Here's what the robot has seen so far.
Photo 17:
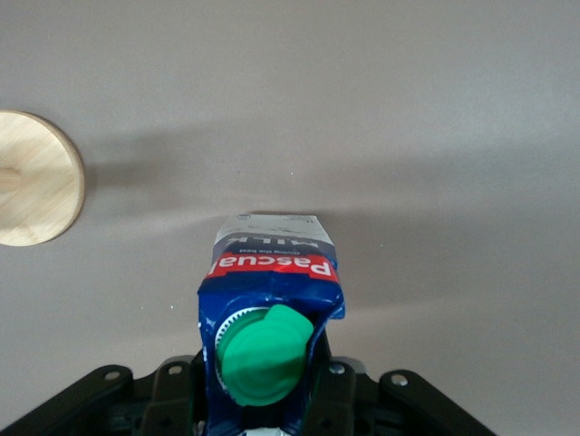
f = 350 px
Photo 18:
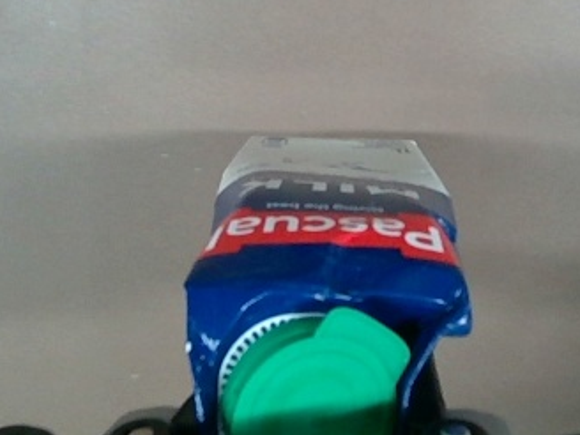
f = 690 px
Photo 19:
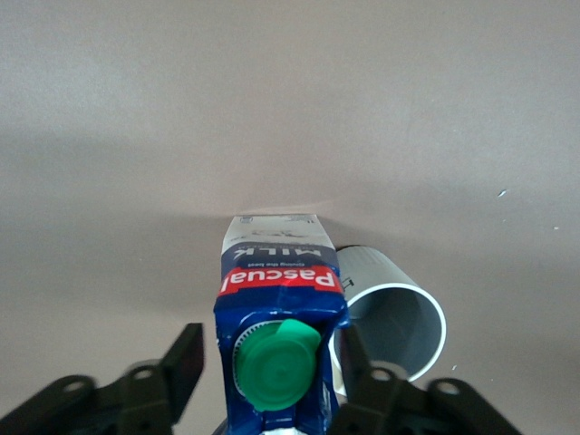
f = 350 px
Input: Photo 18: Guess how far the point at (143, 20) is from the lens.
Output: 36.5 cm
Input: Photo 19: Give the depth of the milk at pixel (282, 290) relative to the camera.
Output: 15.2 cm
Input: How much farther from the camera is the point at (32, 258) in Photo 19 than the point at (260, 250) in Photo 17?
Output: 14.9 cm
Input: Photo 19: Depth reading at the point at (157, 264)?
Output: 31.3 cm
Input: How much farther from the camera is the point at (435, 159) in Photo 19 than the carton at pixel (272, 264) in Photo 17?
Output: 17.1 cm
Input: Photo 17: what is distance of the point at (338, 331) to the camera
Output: 34.5 cm
